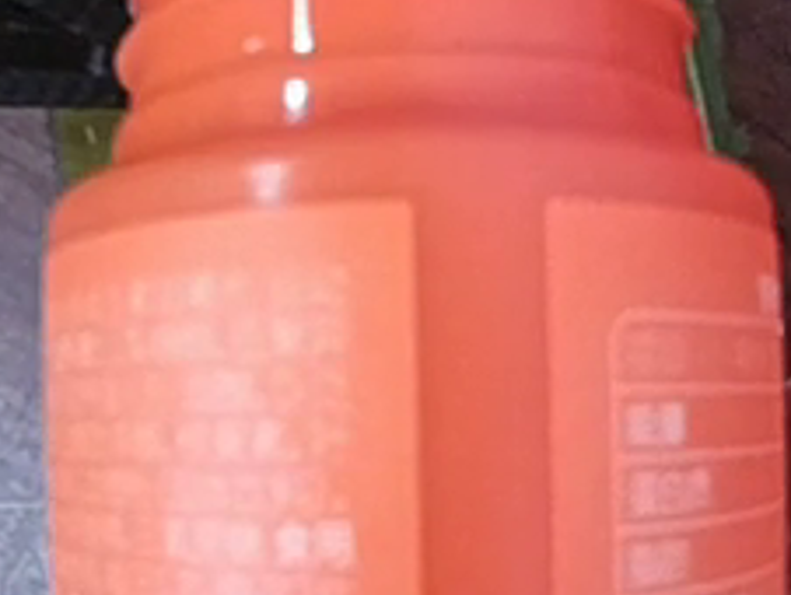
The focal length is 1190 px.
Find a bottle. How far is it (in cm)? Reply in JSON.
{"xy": [411, 348], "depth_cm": 5.9}
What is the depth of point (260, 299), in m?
0.06
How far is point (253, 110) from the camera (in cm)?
6.6
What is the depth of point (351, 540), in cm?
5.9
